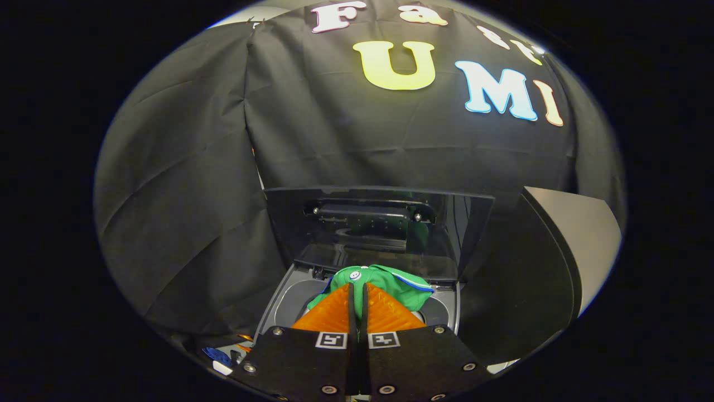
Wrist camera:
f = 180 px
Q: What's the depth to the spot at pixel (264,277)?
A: 671 mm
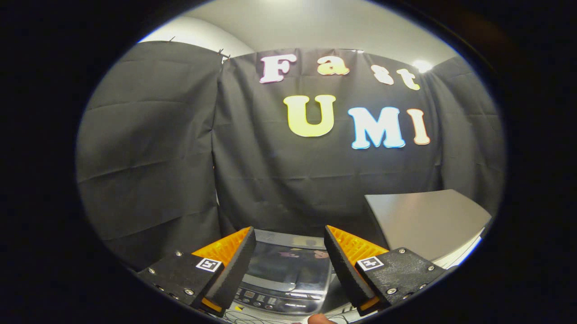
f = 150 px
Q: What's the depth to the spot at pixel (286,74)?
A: 836 mm
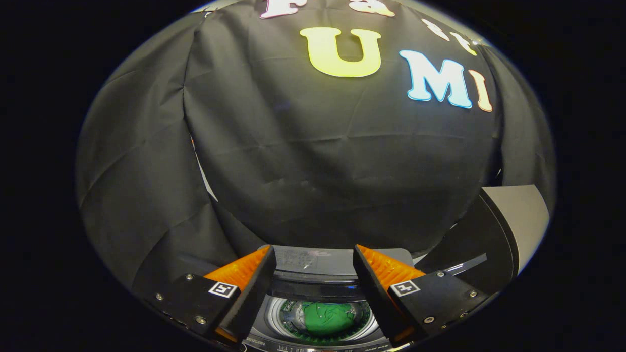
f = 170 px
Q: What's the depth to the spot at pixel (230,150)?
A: 549 mm
